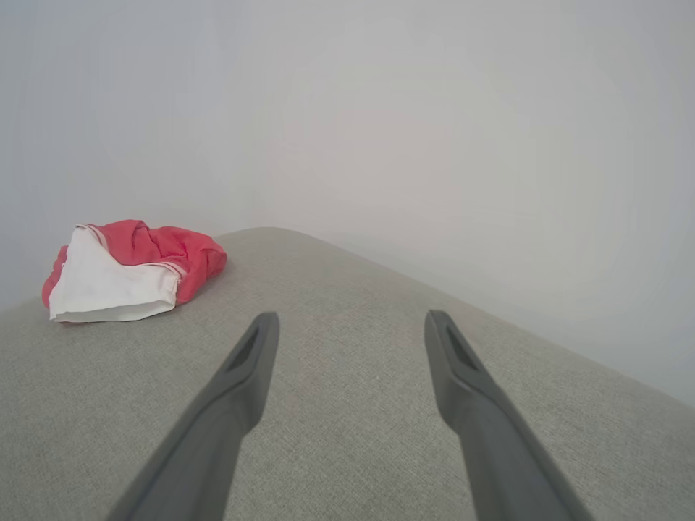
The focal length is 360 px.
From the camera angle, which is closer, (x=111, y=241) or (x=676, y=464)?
(x=676, y=464)

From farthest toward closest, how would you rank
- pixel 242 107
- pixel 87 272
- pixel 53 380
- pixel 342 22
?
pixel 242 107 > pixel 342 22 > pixel 87 272 > pixel 53 380

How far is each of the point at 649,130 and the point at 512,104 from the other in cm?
14.8

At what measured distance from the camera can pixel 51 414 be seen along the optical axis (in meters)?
0.28

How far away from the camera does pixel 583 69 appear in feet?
1.28

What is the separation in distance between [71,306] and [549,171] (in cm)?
57.0

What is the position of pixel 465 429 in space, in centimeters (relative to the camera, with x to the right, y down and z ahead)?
(2.5, 3.7, 7.7)

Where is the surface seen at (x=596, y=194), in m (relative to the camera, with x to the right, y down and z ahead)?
(0.298, -0.079, 0.424)

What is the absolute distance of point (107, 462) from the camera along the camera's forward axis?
0.815 ft

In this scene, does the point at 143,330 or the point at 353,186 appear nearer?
the point at 143,330

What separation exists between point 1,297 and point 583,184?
109.6cm

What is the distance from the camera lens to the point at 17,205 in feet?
2.24

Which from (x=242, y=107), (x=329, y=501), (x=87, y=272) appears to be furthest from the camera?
(x=242, y=107)

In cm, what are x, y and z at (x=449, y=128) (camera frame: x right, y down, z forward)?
(14.3, -18.6, 50.3)

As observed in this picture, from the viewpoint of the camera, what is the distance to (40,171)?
673mm

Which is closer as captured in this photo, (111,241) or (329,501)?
(329,501)

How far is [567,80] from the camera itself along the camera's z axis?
0.40 m

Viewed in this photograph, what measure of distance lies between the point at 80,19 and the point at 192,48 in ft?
0.64

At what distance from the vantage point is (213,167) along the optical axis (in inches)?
32.24

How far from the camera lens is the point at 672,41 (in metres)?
0.34

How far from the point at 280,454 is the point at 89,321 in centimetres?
26.6

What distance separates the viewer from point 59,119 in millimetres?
648

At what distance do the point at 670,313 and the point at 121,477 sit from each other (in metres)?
0.58
